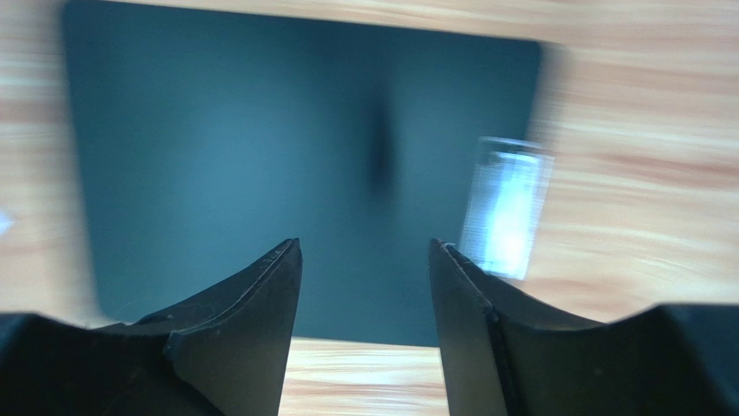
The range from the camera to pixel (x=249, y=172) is 0.24 metres.
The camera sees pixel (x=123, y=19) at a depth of 0.21 metres.
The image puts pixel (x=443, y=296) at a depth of 0.12 metres.
